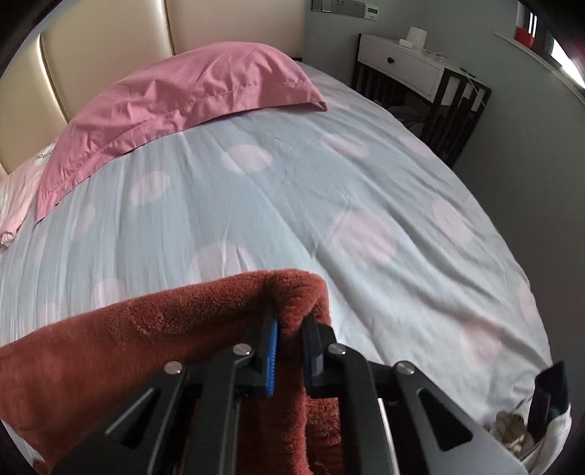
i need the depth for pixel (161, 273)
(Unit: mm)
214 mm.

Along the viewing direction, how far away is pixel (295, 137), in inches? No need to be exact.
13 in.

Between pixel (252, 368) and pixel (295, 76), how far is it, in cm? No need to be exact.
46 cm.

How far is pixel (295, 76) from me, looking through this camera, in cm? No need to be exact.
35 cm.

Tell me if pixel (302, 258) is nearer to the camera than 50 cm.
Yes.

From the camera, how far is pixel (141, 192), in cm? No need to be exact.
28 cm.

